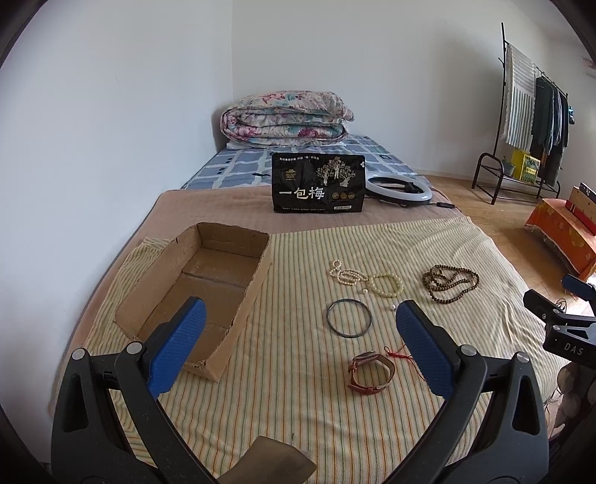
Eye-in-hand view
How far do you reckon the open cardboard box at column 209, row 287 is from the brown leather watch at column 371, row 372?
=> 28.8 centimeters.
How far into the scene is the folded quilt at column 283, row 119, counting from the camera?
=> 115.2 centimeters.
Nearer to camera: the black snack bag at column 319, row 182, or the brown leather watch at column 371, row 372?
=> The brown leather watch.
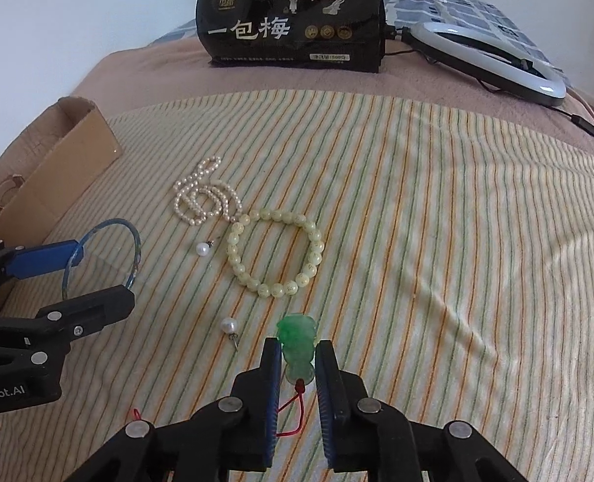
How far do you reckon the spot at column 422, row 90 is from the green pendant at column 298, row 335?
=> 29.2 centimeters.
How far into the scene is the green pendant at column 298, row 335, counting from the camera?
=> 12.0 centimeters.
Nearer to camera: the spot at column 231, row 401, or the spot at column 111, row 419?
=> The spot at column 231, row 401.
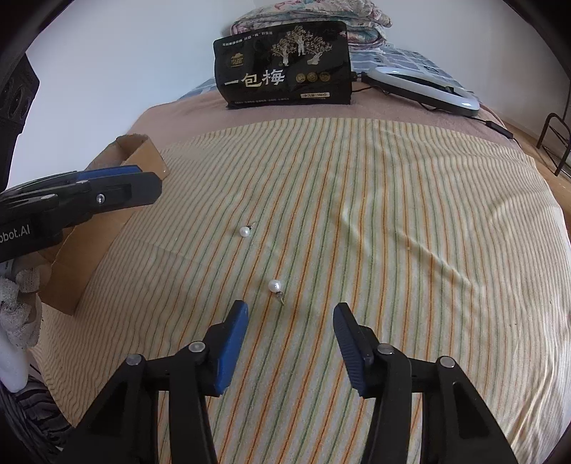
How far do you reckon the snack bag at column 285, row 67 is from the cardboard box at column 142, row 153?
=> 25.4 centimeters.
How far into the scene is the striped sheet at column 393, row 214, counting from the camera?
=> 16.4 centimeters.
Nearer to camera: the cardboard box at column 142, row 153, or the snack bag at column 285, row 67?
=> The cardboard box.
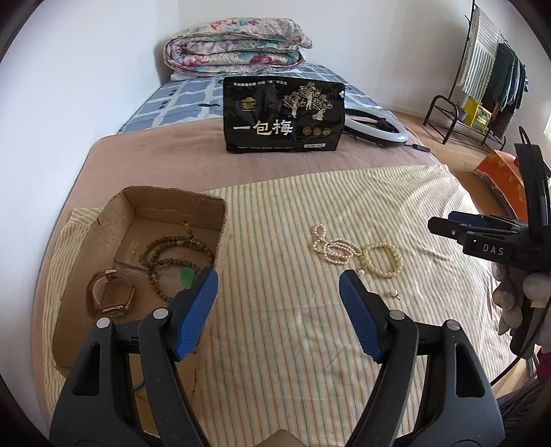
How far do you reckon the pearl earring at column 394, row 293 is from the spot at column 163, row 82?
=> 128.1 centimeters.
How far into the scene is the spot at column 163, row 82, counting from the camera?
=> 84.9 centimeters.
